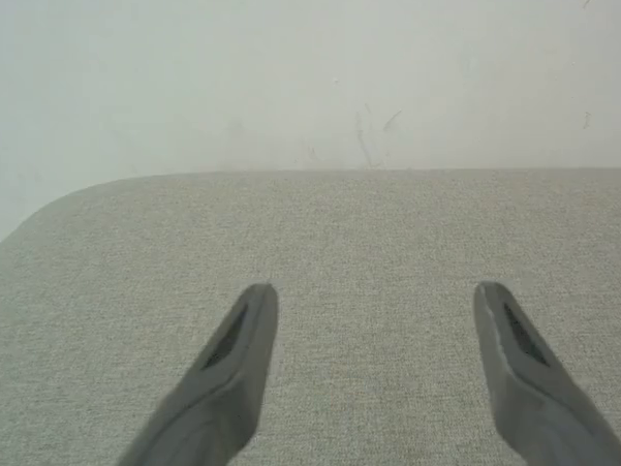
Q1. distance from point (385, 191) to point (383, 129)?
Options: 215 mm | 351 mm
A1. 215 mm

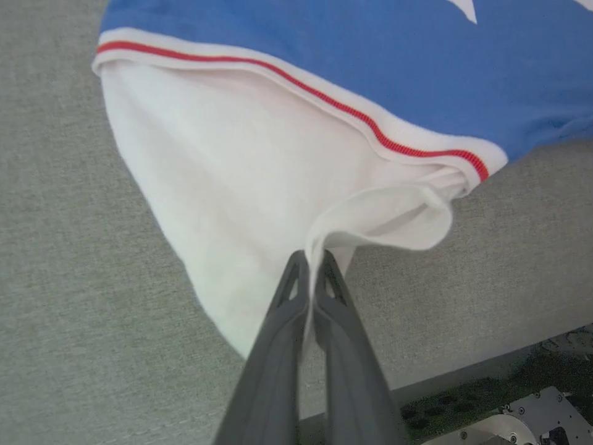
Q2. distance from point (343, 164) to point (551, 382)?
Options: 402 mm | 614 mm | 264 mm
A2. 402 mm

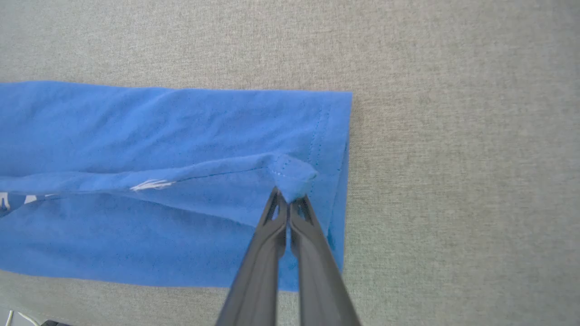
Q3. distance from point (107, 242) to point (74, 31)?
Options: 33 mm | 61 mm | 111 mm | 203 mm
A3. 203 mm

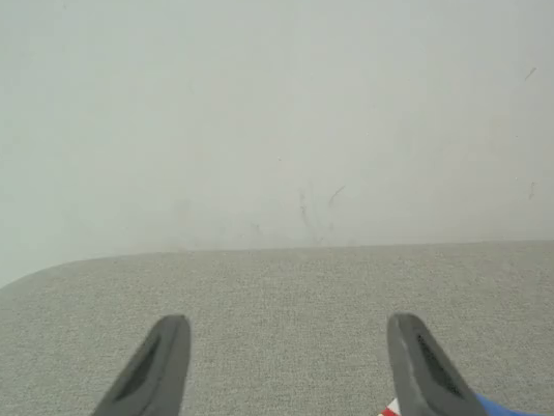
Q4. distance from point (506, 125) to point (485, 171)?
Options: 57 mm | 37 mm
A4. 57 mm

